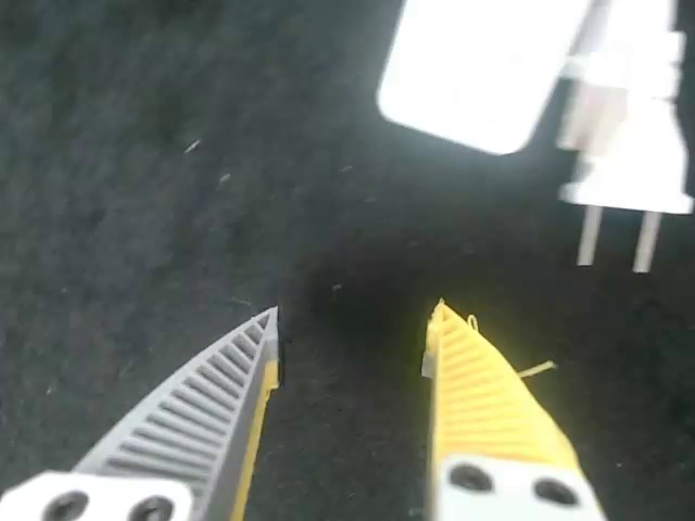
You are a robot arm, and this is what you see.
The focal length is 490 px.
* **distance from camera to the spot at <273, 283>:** 13.0 cm
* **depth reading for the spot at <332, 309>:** 13.3 cm
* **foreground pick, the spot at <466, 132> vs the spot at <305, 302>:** the spot at <466, 132>
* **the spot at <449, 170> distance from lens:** 12.0 cm
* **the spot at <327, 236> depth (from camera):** 12.6 cm
